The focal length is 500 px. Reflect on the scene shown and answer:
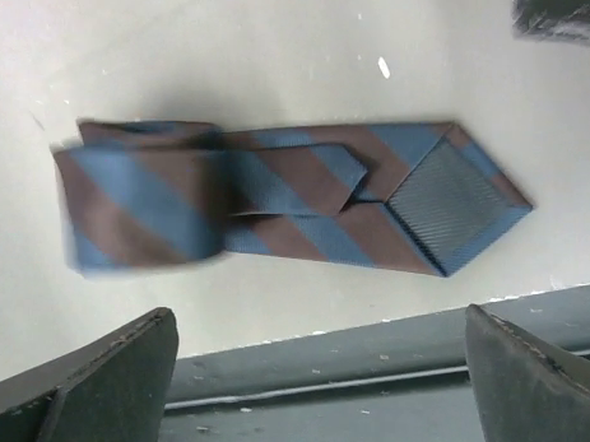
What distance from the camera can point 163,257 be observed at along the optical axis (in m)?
0.22

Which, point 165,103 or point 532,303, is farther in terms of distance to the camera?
point 165,103

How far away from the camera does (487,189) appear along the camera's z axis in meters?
0.21

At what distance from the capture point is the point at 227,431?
12.24 inches

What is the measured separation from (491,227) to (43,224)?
0.28 meters

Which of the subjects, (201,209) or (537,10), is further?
(201,209)

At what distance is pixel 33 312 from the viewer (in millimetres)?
360

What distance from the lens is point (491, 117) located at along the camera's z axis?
0.700ft

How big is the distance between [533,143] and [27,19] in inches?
11.24

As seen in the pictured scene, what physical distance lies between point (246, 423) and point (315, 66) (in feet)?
0.70

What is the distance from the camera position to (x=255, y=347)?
0.964 feet

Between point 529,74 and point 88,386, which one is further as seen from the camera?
point 529,74

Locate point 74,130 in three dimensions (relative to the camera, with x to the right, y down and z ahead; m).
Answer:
(-0.132, -0.054, 0.306)

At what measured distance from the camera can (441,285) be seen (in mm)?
238

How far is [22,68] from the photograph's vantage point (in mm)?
312

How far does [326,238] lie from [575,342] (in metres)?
0.13

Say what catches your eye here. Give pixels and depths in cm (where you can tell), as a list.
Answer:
- blue-and-brown striped tie [283, 203]
- dark base rail [410, 368]: 26.2 cm
- loose roll [142, 209]: 21.6 cm

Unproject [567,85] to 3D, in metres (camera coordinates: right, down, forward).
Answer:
(0.110, -0.055, 0.199)
